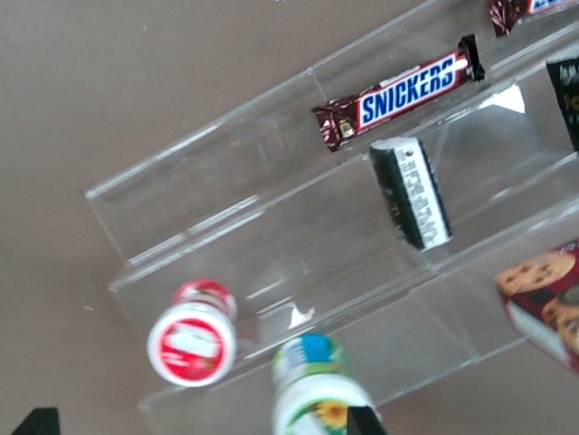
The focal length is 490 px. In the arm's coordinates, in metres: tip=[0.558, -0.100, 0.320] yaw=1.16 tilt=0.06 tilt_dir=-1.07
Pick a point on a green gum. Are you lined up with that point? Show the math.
Green gum: at (312, 414)
Spot straight below the gripper: (241, 237)
Error right in the picture ≈ 0.045 m
Error up in the picture ≈ -0.058 m
Picture right, in the arm's axes = (cos(yaw), sin(yaw)) = (cos(1.16), sin(1.16)) = (0.399, 0.917)
Picture up, in the arm's axes = (-sin(yaw), cos(yaw)) = (-0.917, 0.399)
Move = error right · picture right + error up · picture up = 0.045 · (0.399, 0.917) + (-0.058) · (-0.917, 0.399) = (0.071, 0.018) m
Goal = tip + move = (0.558, -0.100) + (0.071, 0.018) = (0.629, -0.082) m
Length of the move = √(0.071² + 0.018²) = 0.073 m
Lined up (within 0.02 m)? 0.073 ≥ 0.02, so no
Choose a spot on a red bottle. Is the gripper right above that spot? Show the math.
Red bottle: at (193, 339)
Spot straight below the gripper: (241, 237)
Error right in the picture ≈ -0.026 m
Error up in the picture ≈ -0.038 m
Picture right, in the arm's axes = (cos(yaw), sin(yaw)) = (cos(1.16), sin(1.16)) = (0.399, 0.917)
Picture up, in the arm's axes = (-sin(yaw), cos(yaw)) = (-0.917, 0.399)
Move = error right · picture right + error up · picture up = -0.026 · (0.399, 0.917) + (-0.038) · (-0.917, 0.399) = (0.024, -0.039) m
Goal = tip + move = (0.558, -0.100) + (0.024, -0.039) = (0.582, -0.139) m
Length of the move = √(0.024² + (-0.039)²) = 0.046 m
Lined up (within 0.02 m)? 0.046 ≥ 0.02, so no
